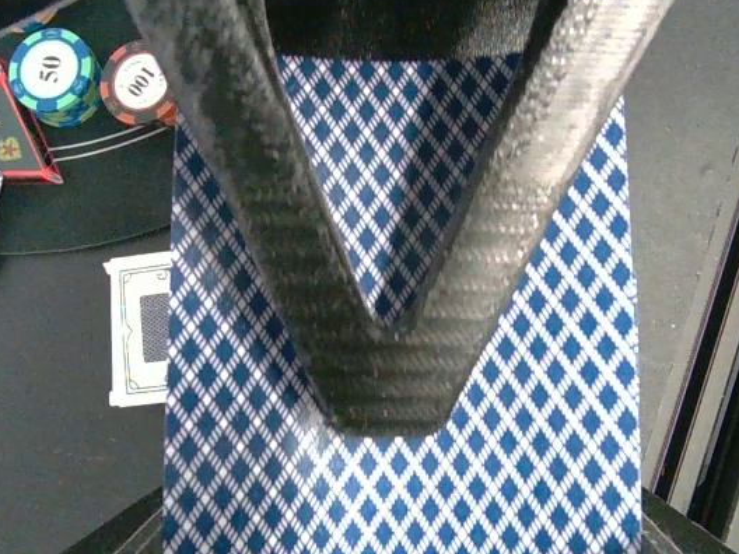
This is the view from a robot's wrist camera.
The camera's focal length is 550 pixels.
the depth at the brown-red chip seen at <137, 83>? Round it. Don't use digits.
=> ten inches
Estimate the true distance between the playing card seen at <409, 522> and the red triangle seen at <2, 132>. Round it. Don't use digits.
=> twelve inches
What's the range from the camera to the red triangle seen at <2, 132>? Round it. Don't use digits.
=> eleven inches
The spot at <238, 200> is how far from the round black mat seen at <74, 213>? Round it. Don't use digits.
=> ten inches
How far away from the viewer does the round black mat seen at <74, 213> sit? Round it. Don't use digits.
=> eleven inches
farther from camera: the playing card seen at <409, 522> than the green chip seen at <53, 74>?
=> no
